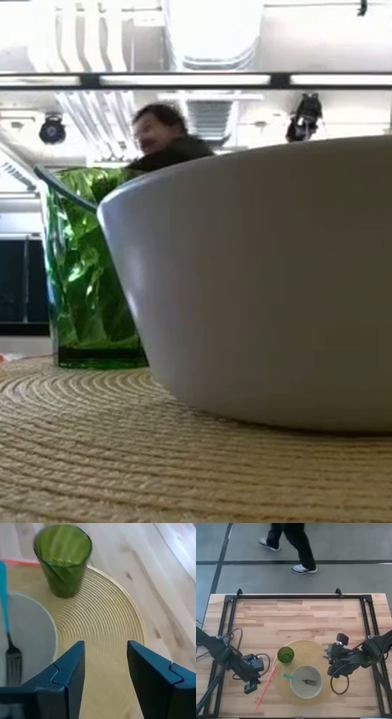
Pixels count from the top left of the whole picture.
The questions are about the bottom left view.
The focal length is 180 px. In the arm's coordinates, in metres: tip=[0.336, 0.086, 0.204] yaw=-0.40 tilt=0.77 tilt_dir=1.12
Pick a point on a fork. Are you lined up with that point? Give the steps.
Fork: pixel (13, 655)
Where the gripper would land if lowered vertically: (94, 679)
Gap right in the image: about -0.137 m
Gap up in the image: about 0.037 m
Image right, in the arm's axes = (cos(yaw), sin(yaw)) = (cos(-0.40), sin(-0.40)) = (0.921, -0.389)
Image up, in the arm's axes = (-sin(yaw), cos(yaw)) = (0.389, 0.921)
Move = gap right * image right + gap up * image up = -0.137 * (0.921, -0.389) + 0.037 * (0.389, 0.921) = (-0.112, 0.087) m
New position = tip + move = (0.336, 0.086) + (-0.112, 0.087) = (0.224, 0.173) m
Length of the move = sqrt((-0.112)^2 + 0.087^2) = 0.142 m
Lined up (within 0.02 m)? 0.142 >= 0.02, so no
